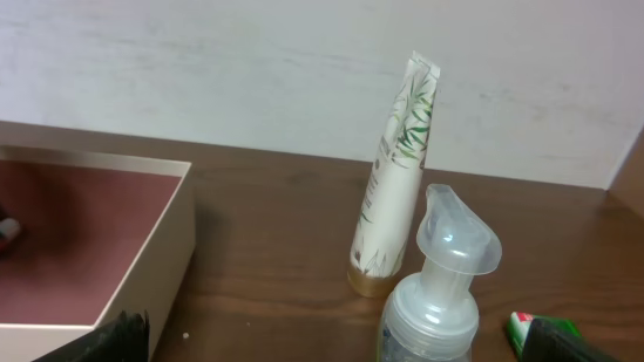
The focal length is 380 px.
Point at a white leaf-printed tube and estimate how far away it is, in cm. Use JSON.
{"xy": [380, 238], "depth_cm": 32.1}
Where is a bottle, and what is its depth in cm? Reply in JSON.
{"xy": [429, 315], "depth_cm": 16.6}
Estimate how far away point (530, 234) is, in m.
0.50
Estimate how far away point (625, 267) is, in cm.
45.9
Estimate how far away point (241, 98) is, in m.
0.57
